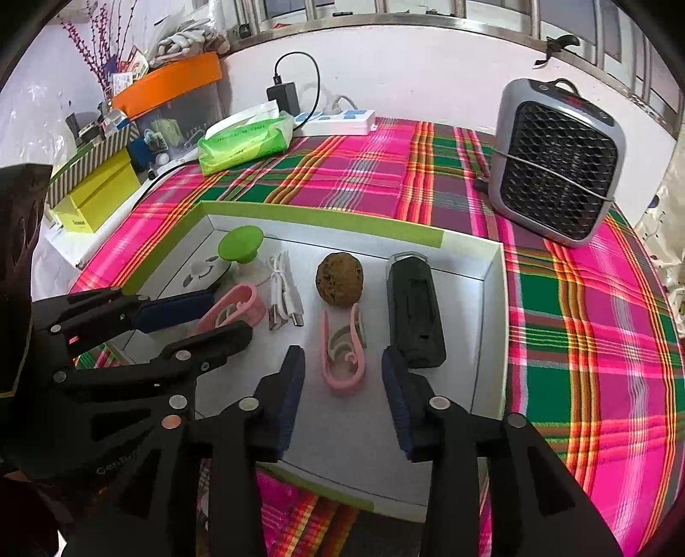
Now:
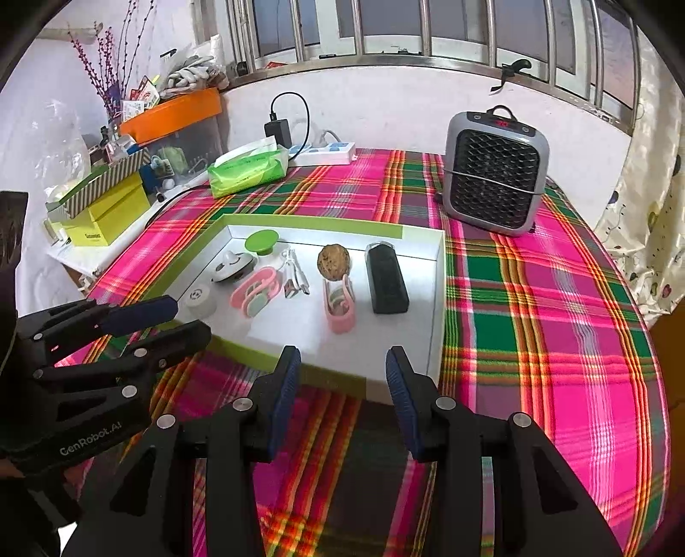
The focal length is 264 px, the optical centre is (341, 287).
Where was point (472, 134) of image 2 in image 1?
[537, 109]
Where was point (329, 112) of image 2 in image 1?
[344, 76]
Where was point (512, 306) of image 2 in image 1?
[571, 355]
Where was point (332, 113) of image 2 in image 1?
[346, 77]
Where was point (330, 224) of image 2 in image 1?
[339, 219]
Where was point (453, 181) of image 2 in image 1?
[506, 167]
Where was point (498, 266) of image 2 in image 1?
[556, 291]
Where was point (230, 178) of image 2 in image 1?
[222, 152]
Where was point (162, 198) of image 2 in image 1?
[153, 176]
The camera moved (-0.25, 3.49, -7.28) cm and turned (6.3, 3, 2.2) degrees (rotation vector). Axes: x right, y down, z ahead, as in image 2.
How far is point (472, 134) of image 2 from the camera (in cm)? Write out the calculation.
In image 1: (537, 109)
Lens distortion: too large to triangulate
Depth ~ 21.0 cm
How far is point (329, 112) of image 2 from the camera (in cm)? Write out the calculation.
In image 1: (344, 76)
Lens distortion: too large to triangulate
Depth ~ 49.8 cm
